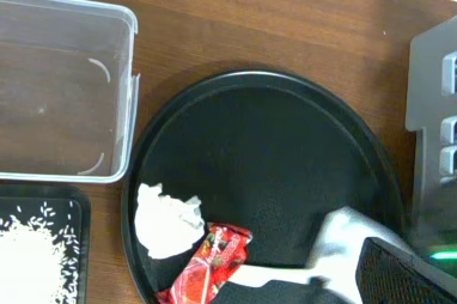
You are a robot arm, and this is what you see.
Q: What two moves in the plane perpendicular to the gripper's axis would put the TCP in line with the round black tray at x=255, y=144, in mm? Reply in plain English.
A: Move the gripper 103 mm to the right and 175 mm down.
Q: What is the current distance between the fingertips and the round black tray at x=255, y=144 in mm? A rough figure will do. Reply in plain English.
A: I estimate 422 mm.
